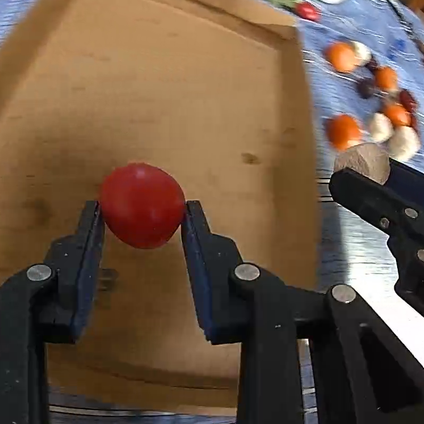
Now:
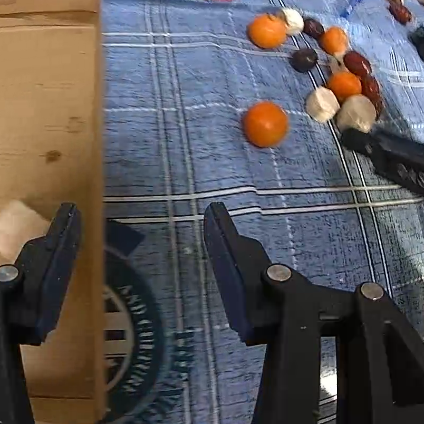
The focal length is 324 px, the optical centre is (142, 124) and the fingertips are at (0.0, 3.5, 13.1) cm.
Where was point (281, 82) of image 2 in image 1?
[350, 102]
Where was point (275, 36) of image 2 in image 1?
[346, 63]
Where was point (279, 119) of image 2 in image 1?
[355, 131]
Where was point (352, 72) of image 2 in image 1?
[404, 107]
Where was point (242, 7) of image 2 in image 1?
[321, 31]
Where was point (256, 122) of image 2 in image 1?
[340, 129]
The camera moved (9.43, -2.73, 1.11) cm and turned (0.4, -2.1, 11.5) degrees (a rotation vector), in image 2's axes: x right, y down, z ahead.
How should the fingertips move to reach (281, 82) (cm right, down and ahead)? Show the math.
Match in image 1: (350, 102)
Lens distortion: too large to triangulate
Estimated depth: about 26.9 cm
Right of the camera: about 12.3 cm
Down from the camera: about -3.8 cm
Offset = (right, down, depth) - fingertips = (12.3, -3.8, 26.9) - (0.0, 3.5, 13.1) = (12.3, -7.3, 13.8) cm
Between the fingers? no
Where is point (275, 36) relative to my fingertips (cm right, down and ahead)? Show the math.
Match in image 1: (346, 63)
Lens distortion: too large to triangulate
Estimated depth: about 28.0 cm
Right of the camera: about 12.5 cm
Down from the camera: about -8.3 cm
Offset = (right, down, depth) - fingertips = (12.5, -8.3, 28.0) - (0.0, 3.5, 13.1) = (12.5, -11.8, 14.9) cm
Between the fingers? no
